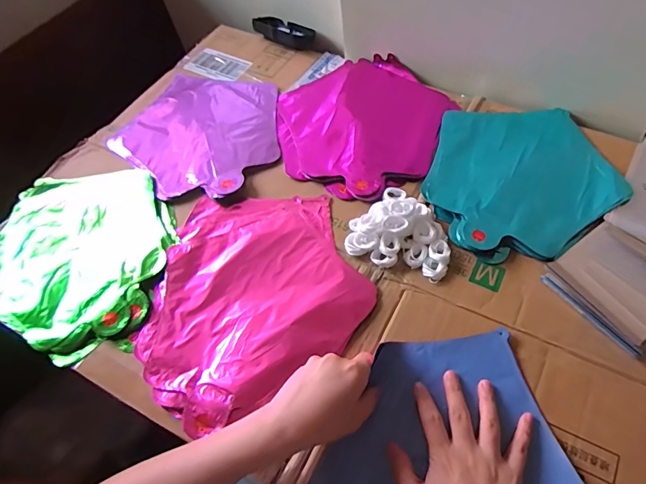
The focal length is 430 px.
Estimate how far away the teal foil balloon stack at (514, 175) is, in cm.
53.4
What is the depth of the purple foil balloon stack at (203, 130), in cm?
60.6
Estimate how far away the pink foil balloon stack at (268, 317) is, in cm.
47.6
